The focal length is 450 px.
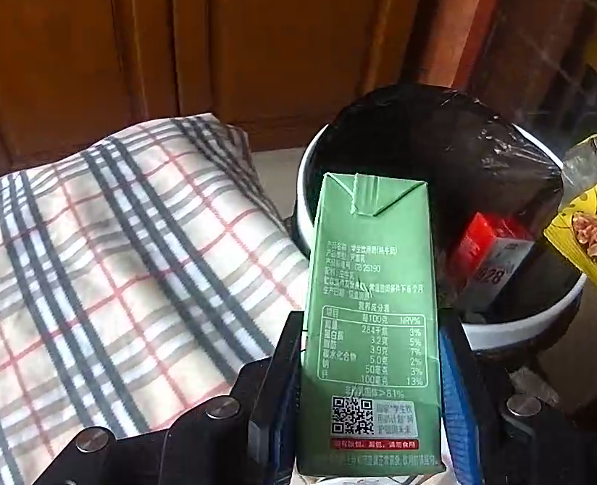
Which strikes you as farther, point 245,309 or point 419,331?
point 245,309

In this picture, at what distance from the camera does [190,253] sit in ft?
0.844

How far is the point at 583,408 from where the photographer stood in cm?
55.2

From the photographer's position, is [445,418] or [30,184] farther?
[30,184]

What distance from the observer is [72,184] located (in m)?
0.280

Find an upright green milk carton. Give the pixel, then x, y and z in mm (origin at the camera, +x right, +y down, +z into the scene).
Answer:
(369,335), at (16, 22, 103)

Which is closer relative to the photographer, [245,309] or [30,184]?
[245,309]

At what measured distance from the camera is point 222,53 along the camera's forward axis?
0.741m

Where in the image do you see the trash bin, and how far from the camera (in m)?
(519, 329), 0.208 m

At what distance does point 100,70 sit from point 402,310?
775 millimetres

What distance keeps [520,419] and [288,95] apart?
843 millimetres

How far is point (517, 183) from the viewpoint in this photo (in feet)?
1.058

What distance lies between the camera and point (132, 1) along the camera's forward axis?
0.617 meters

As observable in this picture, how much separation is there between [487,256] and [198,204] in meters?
0.209

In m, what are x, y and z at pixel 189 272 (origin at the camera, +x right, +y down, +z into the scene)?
(-0.062, 0.017, 0.250)

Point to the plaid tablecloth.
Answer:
(3, 292)

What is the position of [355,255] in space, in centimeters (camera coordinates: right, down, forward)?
(1.5, 0.4, 11.6)

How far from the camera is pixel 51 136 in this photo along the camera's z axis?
0.779m

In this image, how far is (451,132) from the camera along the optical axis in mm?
333

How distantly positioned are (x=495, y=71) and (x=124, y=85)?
0.653 meters
